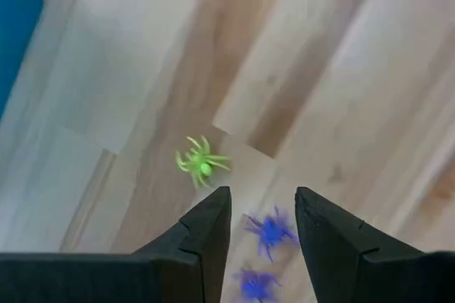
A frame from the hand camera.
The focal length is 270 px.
- Name the side of the green spider at (202, 160) where the small purple plastic spider at (274, 231) is, left or right. Return JSON.
- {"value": "right"}
- Camera's view: is leftward or rightward the way to push the green spider at (202, 160) so it ends up touching the small purple plastic spider at (274, 231)? Return JSON.
- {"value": "rightward"}
- Would a line sliding down from the top of the photo reach the small purple plastic spider at (274, 231) before the green spider at (202, 160)? Return JSON.
- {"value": "no"}
